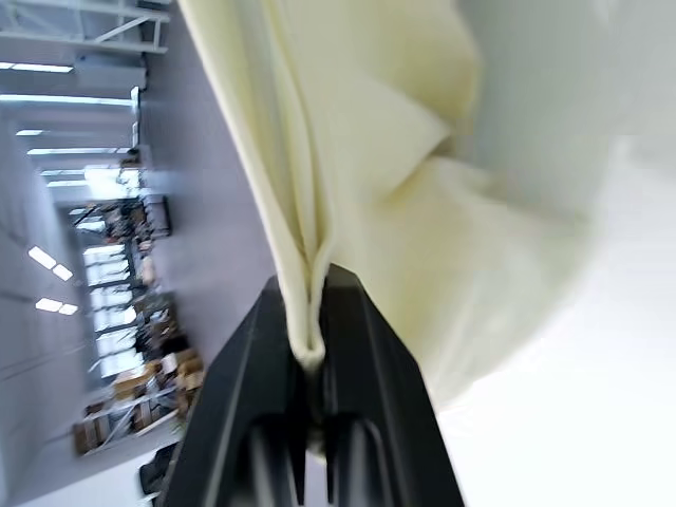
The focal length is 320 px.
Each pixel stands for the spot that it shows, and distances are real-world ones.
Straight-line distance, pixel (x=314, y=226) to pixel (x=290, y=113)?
approximately 2.8 cm
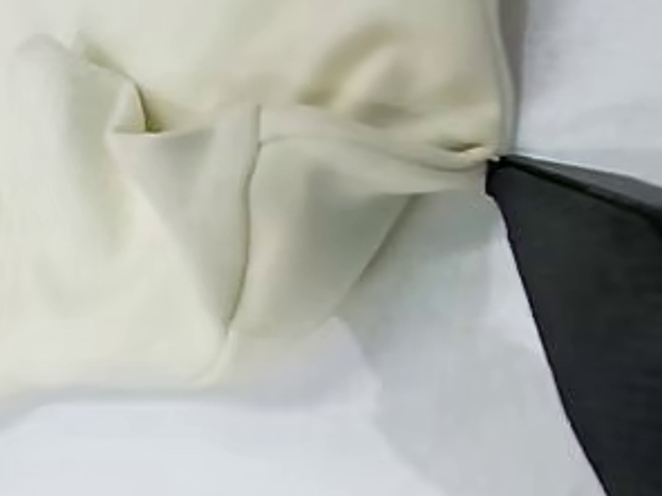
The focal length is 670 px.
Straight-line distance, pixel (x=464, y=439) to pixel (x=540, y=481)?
approximately 1.2 cm
